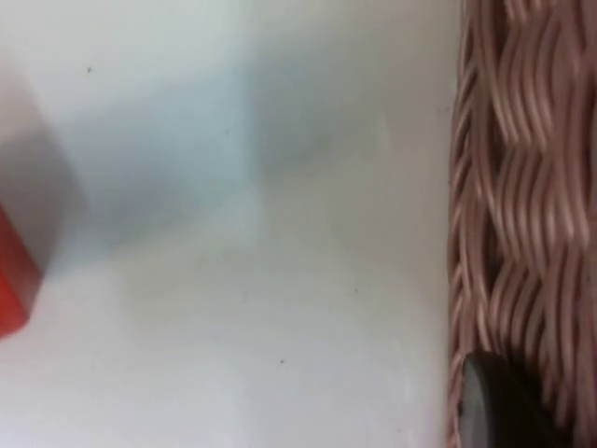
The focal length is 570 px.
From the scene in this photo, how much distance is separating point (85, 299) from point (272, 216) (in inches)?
1.79

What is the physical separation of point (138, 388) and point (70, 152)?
54 millimetres

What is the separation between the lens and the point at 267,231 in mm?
136

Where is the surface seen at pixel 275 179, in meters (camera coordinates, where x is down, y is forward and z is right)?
(-0.013, 0.135, -0.006)

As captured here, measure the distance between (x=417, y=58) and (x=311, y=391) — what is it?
0.287 ft

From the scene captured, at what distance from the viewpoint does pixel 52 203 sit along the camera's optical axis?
0.394 ft

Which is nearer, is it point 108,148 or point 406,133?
point 108,148

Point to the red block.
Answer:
(14, 279)

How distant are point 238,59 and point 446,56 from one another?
53mm

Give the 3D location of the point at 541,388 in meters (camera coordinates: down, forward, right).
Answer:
(0.026, 0.096, 0.040)

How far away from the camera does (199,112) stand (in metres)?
0.128

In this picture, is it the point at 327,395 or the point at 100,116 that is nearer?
the point at 100,116

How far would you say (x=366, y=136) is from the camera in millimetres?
141

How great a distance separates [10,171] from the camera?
0.383 ft

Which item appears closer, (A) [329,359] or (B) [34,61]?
(B) [34,61]

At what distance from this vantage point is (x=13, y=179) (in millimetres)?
117

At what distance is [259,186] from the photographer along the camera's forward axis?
134mm

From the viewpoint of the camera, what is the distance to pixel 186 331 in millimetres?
133
